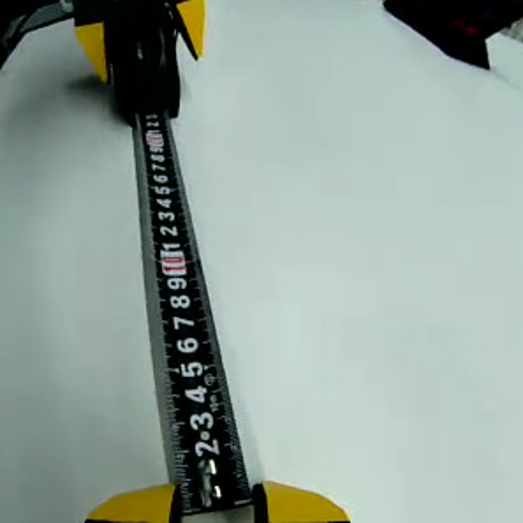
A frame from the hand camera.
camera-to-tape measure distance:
119 millimeters
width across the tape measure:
25 millimeters
